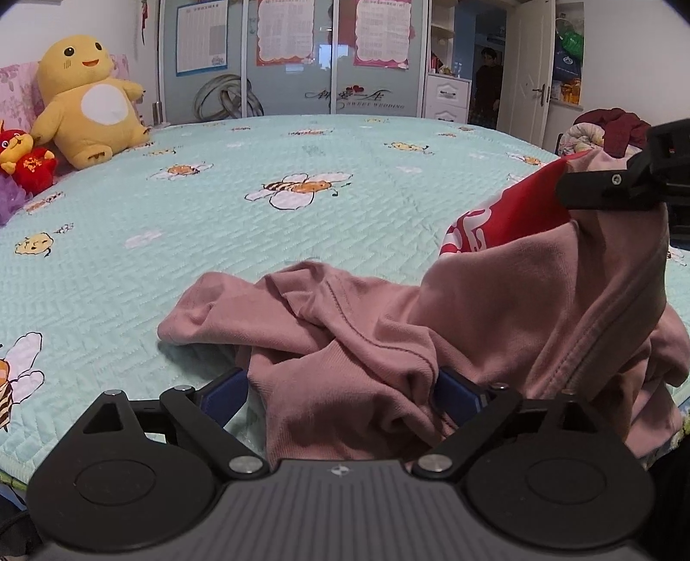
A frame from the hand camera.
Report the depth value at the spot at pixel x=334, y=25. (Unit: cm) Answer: 173.4 cm
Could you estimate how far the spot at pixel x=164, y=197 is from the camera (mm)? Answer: 459 mm
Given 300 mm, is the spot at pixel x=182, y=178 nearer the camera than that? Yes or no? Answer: no
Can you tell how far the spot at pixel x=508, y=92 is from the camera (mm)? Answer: 2469 mm
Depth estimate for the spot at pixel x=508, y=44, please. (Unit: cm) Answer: 222.1 cm
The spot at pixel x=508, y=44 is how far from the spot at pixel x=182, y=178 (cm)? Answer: 354.5 cm
